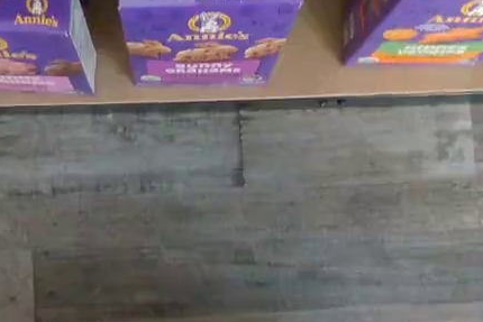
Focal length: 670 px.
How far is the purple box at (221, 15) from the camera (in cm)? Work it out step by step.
Actual size ~ 13.7 cm
Opposite edges: (122, 19), (298, 12)
Size in pixels = sqrt((298 - 122)**2 + (19 - 12)**2) = 176 px
Depth = focal length * actual size / size in pixels = 670 * 13.7 / 176 = 52.2 cm
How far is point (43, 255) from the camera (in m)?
0.75
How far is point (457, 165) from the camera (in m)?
0.77
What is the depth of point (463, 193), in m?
0.77
